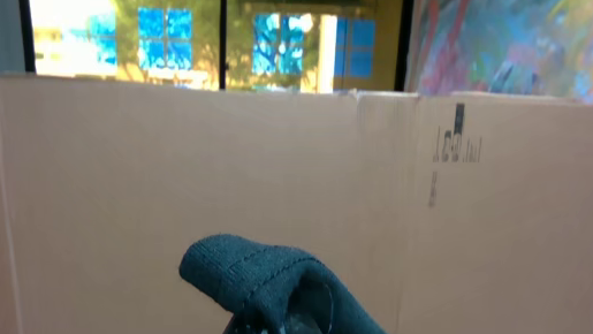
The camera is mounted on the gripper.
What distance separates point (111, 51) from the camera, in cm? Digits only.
234.7
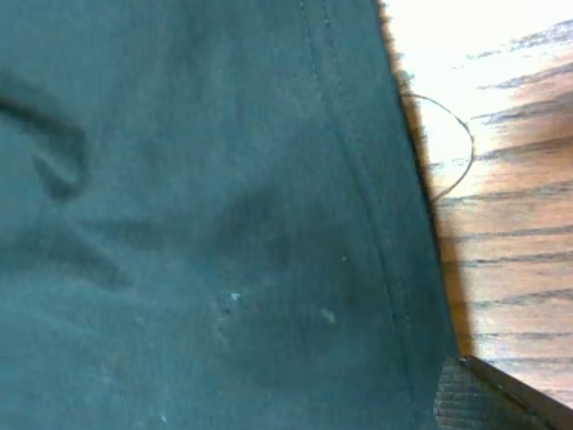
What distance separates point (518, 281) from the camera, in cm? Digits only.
14.7
